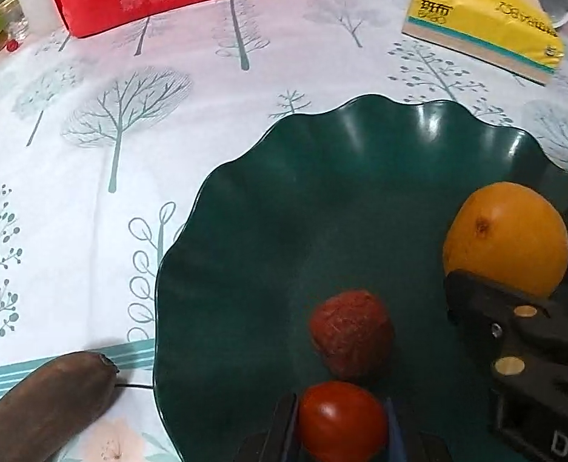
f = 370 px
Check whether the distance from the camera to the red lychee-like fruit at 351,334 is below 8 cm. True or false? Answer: false
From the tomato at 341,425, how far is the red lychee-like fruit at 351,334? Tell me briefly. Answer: It's about 3.1 cm.
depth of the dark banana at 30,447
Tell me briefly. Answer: Approximately 10.5 cm.
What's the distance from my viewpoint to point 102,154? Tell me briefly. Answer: Point 102,154 sits about 21.4 cm away.
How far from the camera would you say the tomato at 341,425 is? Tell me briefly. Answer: It's roughly 9.5 cm from the lens.
